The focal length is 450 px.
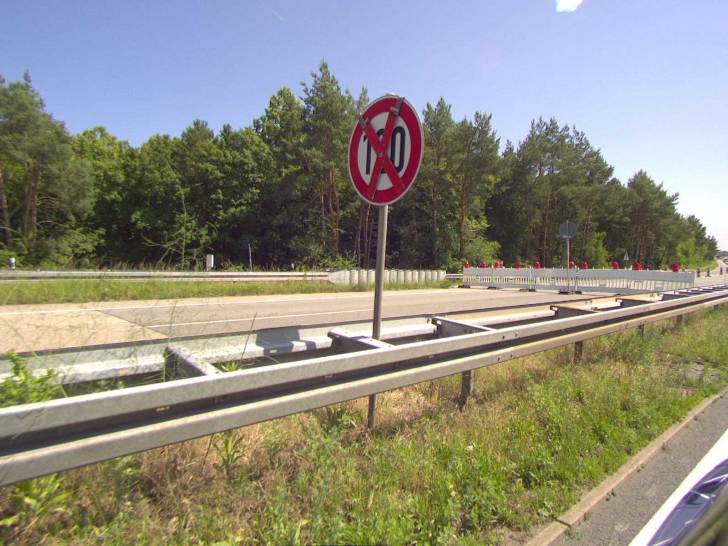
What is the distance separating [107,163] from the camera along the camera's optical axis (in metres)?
38.4

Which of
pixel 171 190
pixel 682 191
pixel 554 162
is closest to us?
pixel 171 190

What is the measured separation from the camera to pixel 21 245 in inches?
1197

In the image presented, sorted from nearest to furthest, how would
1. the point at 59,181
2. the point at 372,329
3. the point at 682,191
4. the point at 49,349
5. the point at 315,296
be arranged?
the point at 49,349
the point at 372,329
the point at 315,296
the point at 59,181
the point at 682,191

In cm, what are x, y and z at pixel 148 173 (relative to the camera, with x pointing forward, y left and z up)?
(4109, 2019, 892)

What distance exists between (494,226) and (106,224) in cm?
3843

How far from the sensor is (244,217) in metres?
36.5

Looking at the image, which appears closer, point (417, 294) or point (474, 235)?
point (417, 294)

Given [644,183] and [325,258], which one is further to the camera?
[644,183]

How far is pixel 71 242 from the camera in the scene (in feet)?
117

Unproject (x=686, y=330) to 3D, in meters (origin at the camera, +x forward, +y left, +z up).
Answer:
(8.61, -5.89, -1.00)

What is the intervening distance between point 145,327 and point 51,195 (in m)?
39.5

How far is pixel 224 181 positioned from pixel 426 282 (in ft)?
71.8

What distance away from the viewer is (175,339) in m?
6.28

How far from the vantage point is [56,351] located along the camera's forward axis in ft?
17.4

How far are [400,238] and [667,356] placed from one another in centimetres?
3789

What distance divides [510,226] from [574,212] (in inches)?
512

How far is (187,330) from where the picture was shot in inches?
285

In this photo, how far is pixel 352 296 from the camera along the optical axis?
50.6 feet

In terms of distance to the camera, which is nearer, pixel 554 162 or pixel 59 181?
pixel 59 181

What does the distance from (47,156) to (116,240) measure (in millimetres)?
12133

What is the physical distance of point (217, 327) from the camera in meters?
7.60

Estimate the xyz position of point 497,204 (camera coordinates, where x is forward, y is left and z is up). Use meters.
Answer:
(49.43, -14.35, 7.12)
